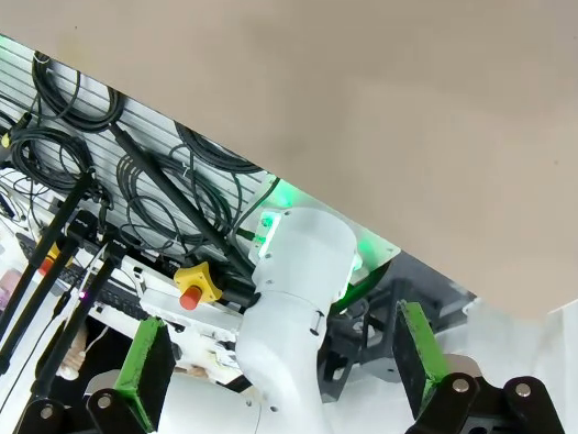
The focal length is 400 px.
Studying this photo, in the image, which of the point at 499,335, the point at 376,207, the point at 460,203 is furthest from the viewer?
the point at 499,335

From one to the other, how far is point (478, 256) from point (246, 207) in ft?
1.30

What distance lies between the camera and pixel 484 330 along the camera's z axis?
1649mm

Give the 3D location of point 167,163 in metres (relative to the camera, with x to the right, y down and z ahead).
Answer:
(-0.198, -0.089, 0.628)

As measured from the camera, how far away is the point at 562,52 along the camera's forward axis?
0.668ft

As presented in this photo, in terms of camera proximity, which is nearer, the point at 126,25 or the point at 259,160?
the point at 126,25

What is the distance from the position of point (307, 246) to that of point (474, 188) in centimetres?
29.8

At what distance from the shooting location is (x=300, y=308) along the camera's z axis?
51.4cm

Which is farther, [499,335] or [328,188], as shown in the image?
[499,335]

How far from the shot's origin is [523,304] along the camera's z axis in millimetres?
405

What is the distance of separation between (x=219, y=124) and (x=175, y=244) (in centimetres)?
51.4

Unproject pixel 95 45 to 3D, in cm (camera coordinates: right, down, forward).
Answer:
(-17.7, -16.0, 31.5)

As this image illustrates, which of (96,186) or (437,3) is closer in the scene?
(437,3)

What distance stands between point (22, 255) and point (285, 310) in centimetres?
94.7

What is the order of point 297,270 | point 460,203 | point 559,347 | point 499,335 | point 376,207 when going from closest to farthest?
1. point 460,203
2. point 376,207
3. point 297,270
4. point 559,347
5. point 499,335

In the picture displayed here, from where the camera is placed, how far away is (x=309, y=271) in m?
0.55

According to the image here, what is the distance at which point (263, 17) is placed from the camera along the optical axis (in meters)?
0.26

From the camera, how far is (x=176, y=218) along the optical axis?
743mm

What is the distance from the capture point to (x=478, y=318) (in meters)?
1.72

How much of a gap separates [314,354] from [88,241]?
583 millimetres

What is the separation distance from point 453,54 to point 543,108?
0.257 ft

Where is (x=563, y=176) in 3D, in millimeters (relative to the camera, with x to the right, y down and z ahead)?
(224, -35, 271)

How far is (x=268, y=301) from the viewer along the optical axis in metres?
0.52
